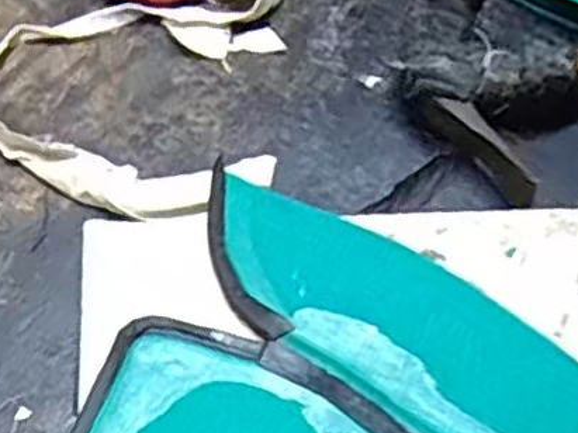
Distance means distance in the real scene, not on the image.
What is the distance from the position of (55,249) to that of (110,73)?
10.2 centimetres

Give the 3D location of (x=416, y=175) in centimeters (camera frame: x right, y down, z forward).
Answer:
(5.5, -1.8, 40.5)

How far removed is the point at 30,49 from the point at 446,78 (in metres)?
0.197

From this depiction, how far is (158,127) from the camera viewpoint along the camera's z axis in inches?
16.19

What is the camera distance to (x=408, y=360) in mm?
318

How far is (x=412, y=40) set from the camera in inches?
16.13

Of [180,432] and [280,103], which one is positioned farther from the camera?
[280,103]

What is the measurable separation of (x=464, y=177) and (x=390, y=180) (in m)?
0.032

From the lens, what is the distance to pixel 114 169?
39.0 centimetres

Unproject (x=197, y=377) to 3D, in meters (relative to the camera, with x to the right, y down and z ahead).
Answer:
(-0.033, 0.058, 0.316)

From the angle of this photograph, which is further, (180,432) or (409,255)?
(409,255)

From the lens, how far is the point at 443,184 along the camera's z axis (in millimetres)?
404

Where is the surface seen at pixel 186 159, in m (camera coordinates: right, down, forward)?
(-0.047, -0.026, 0.404)

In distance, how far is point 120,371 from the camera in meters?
0.315

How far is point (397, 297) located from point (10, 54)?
22.8cm

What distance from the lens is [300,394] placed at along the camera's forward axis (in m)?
0.314

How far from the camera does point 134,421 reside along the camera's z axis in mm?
304

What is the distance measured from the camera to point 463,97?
0.399 meters

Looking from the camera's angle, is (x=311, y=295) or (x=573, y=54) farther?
(x=573, y=54)

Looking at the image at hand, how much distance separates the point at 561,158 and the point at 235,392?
191 mm

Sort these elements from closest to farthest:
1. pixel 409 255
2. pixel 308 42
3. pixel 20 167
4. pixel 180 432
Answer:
1. pixel 180 432
2. pixel 409 255
3. pixel 20 167
4. pixel 308 42

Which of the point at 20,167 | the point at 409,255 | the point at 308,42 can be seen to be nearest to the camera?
the point at 409,255

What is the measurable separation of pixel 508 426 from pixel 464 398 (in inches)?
0.63
